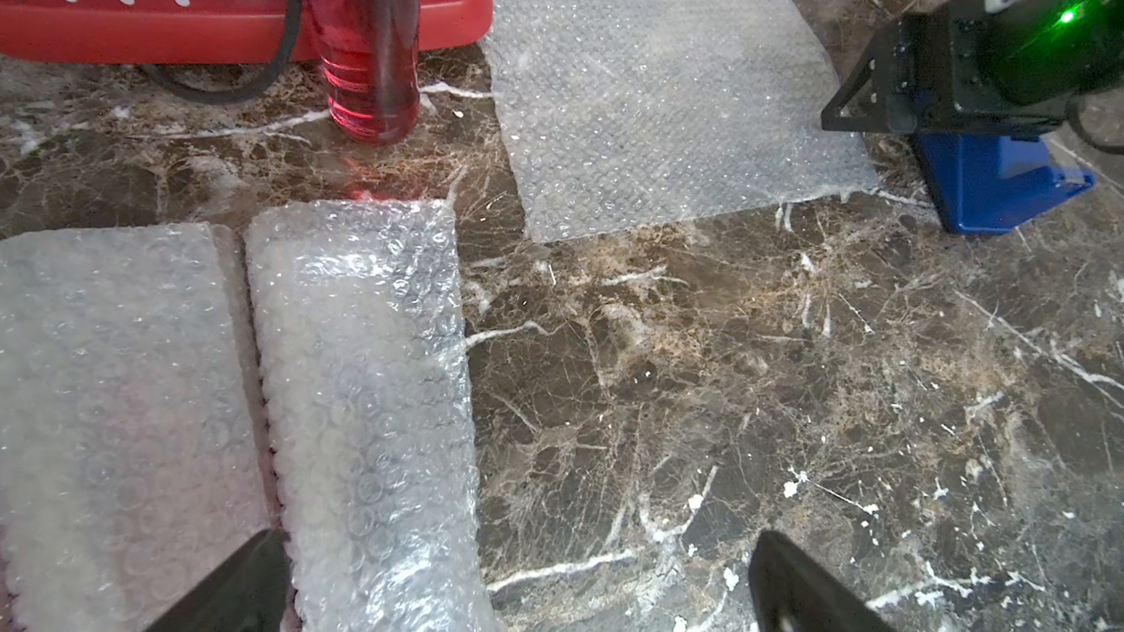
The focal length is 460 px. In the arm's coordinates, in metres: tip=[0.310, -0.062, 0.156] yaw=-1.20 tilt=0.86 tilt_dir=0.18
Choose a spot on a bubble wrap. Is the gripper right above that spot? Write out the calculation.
Bubble wrap: pixel (664, 81)
Where the gripper would land: (467, 522)
Error right in the image ≈ 0.147 m
Error up in the image ≈ 0.284 m
Image right, in the arm's axes = (cos(yaw), sin(yaw)) = (cos(-1.20), sin(-1.20)) = (0.362, -0.932)
Image up, in the arm's axes = (-sin(yaw), cos(yaw)) = (0.932, 0.362)
Move = error right × image right + error up × image up = 0.147 × (0.362, -0.932) + 0.284 × (0.932, 0.362) = (0.318, -0.034) m
New position = tip + move = (0.310, -0.062) + (0.318, -0.034) = (0.628, -0.096) m
Length of the move = √(0.318² + (-0.034)²) = 0.320 m
Lined up (within 0.02 m)? 0.320 ≥ 0.02, so no
